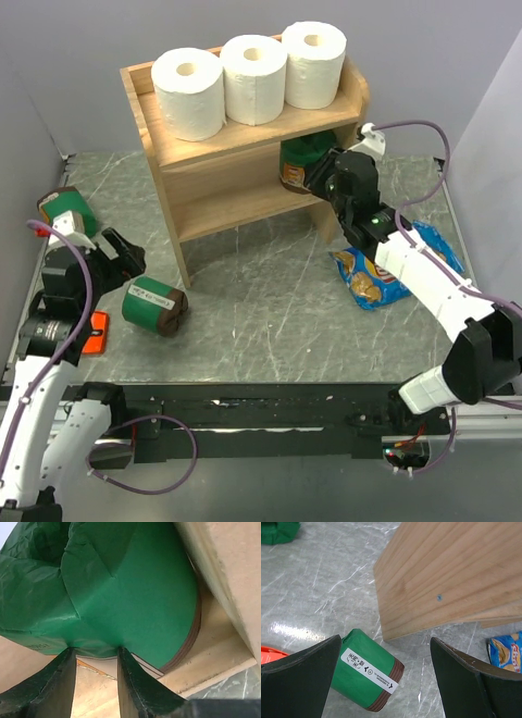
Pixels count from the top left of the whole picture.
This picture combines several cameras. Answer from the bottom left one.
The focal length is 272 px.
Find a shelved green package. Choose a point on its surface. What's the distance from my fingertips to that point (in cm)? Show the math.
Where the fingertips would meet: pixel (95, 654), depth ≈ 14.9 cm
Shelved green package: pixel (100, 573), depth ≈ 11.8 cm
Forward = object depth − fingertip depth = 11.8 − 14.9 = -3.1 cm
Right of the fingertips ≈ 0.3 cm
Down from the fingertips ≈ -3.9 cm
Total distance = √(forward² + right² + down²) = √((-3.1)² + 0.3² + (-3.9)²) = 5.0 cm
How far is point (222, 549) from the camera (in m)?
0.07
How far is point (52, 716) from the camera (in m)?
0.09
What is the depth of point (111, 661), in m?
0.16
